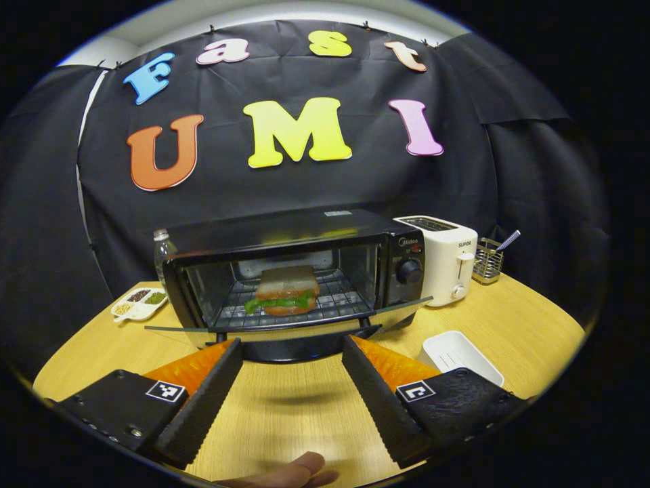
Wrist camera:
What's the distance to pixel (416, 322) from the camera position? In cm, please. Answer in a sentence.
Pixel (416, 322) sits 33.3 centimeters from the camera.

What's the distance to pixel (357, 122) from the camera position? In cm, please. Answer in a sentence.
Pixel (357, 122) sits 64.7 centimeters from the camera.

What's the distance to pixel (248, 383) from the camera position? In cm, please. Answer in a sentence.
Pixel (248, 383) sits 21.9 centimeters from the camera.

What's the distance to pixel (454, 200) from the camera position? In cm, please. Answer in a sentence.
Pixel (454, 200) sits 70.4 centimeters from the camera.

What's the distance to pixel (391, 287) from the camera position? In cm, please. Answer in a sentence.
Pixel (391, 287) sits 25.5 centimeters from the camera.

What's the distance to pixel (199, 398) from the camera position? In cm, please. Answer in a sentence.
Pixel (199, 398) sits 5.9 centimeters from the camera.

